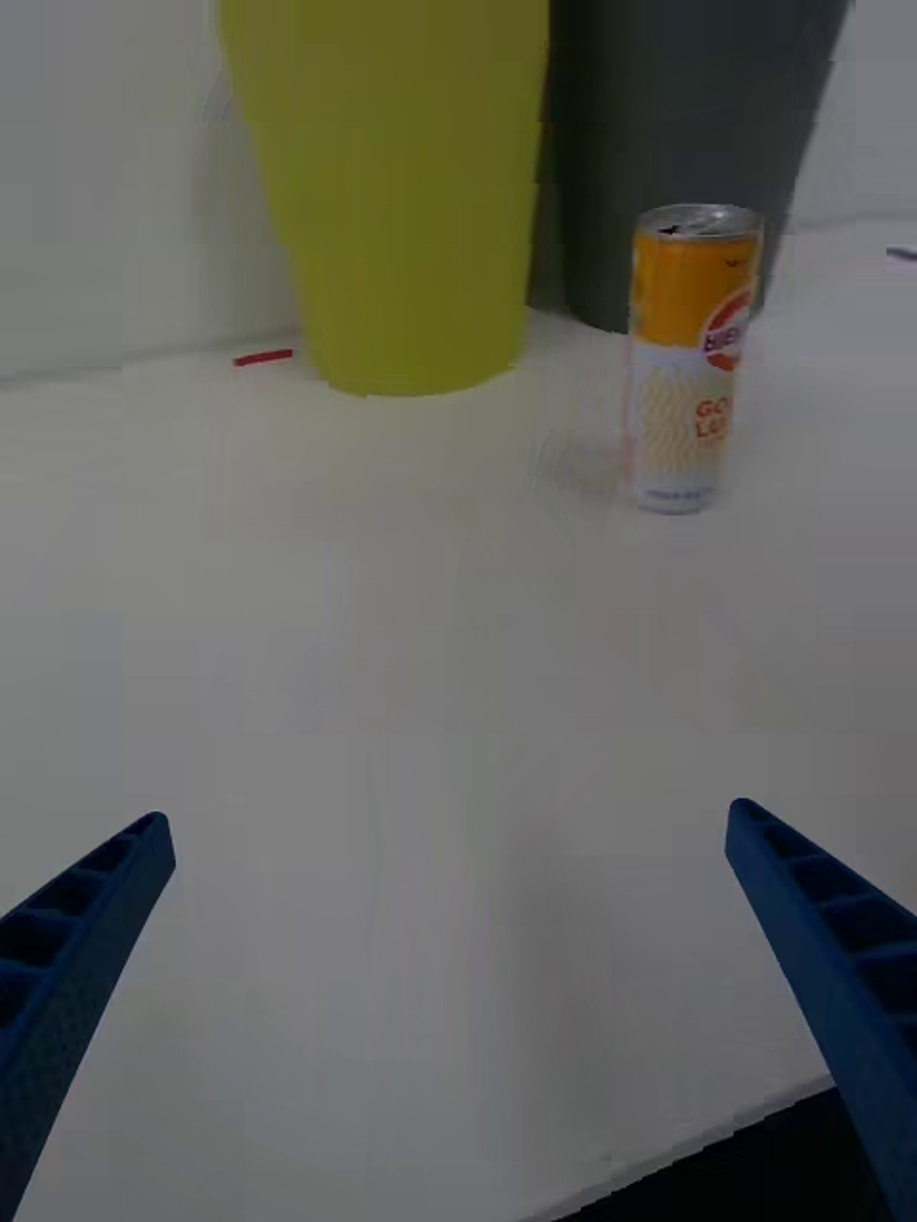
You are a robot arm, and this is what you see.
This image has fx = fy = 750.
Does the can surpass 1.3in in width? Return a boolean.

true

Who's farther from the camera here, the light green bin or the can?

the light green bin

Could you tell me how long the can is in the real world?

5.4in

